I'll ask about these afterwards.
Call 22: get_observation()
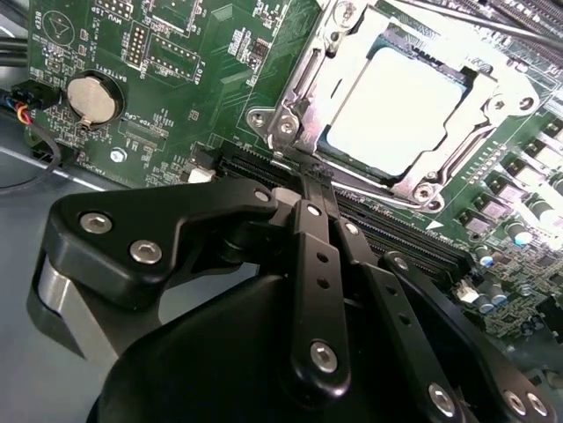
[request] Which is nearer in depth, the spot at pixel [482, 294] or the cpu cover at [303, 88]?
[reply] cpu cover at [303, 88]
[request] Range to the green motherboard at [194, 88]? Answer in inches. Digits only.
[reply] 5.7
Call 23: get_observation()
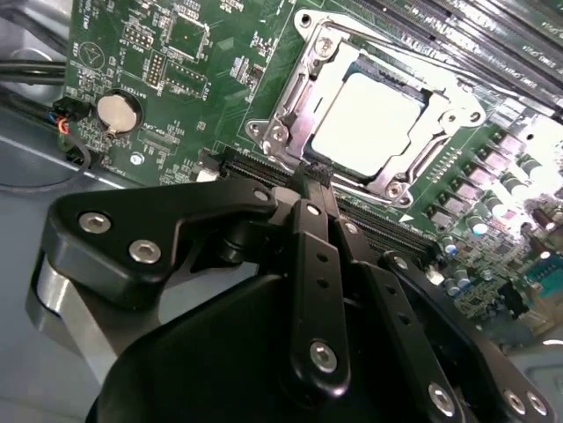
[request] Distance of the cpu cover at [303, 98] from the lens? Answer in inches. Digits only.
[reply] 6.5
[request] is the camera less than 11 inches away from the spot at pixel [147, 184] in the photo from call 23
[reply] yep
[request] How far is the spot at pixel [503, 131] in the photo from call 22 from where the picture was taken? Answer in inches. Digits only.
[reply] 5.7
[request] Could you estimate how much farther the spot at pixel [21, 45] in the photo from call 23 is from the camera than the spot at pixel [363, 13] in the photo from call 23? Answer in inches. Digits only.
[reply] 1.4
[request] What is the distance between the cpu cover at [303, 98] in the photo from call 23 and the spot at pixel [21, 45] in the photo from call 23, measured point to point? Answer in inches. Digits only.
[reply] 6.0
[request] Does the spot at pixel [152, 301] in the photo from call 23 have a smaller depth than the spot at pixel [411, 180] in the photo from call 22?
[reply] yep
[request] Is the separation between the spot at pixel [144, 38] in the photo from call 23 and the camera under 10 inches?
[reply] yep
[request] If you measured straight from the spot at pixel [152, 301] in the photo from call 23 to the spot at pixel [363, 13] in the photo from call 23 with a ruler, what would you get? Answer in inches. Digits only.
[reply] 5.5
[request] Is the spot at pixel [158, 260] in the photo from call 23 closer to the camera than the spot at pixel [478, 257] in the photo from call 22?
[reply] yep
